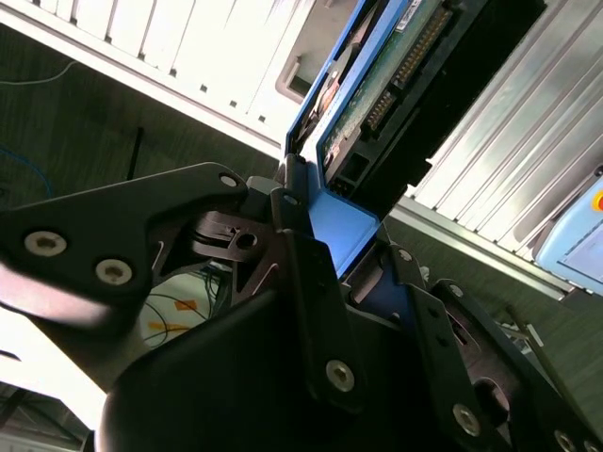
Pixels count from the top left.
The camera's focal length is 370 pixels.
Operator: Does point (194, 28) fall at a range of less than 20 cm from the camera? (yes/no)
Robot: no
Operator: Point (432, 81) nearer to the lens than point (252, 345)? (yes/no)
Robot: no
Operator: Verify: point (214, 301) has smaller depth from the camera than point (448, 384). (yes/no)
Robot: no
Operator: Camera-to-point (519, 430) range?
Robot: 9.0 cm
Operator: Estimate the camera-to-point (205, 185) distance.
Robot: 10.3 cm
